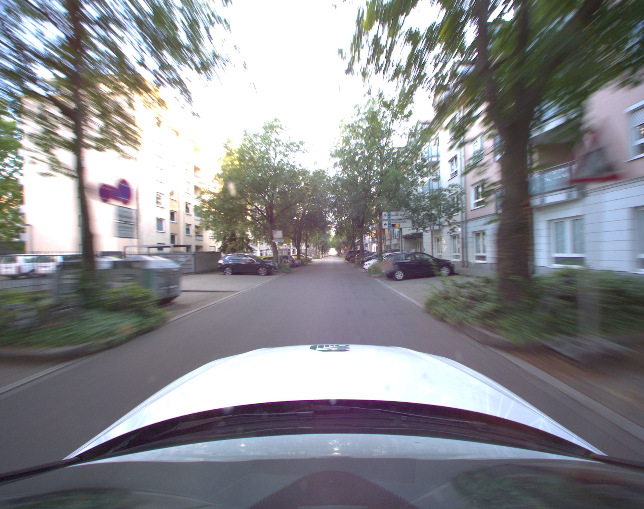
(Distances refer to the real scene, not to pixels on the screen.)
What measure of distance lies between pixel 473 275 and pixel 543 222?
7.42m

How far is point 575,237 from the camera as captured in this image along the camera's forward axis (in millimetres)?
9372

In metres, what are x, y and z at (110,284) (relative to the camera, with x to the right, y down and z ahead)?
(-5.05, 0.72, 5.64)

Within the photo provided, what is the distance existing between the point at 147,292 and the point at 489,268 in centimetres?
1622

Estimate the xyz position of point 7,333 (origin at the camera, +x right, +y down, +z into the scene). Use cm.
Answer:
(-574, 143, 433)

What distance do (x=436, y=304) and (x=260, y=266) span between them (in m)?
15.1

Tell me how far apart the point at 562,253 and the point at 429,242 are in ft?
43.2

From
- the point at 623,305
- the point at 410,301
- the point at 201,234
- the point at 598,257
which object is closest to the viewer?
the point at 623,305

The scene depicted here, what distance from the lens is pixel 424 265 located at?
13.0 m

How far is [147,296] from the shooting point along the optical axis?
5805 mm

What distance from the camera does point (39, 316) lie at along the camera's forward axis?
470 centimetres

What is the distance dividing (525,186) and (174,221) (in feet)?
113

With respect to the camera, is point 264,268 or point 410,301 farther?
point 264,268

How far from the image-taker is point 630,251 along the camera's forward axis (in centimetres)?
749

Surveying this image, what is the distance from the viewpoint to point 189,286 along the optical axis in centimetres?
1218

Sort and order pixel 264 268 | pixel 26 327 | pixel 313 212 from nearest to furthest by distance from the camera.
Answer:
pixel 26 327, pixel 264 268, pixel 313 212

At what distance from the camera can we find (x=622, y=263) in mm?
7678

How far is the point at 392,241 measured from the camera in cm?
3753

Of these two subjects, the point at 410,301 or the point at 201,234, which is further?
the point at 201,234

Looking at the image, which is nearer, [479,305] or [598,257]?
[479,305]

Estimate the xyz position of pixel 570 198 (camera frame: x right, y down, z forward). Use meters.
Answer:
(9.08, -2.00, 8.98)

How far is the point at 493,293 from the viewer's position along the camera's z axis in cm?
442

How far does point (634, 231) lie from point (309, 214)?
85.3 feet
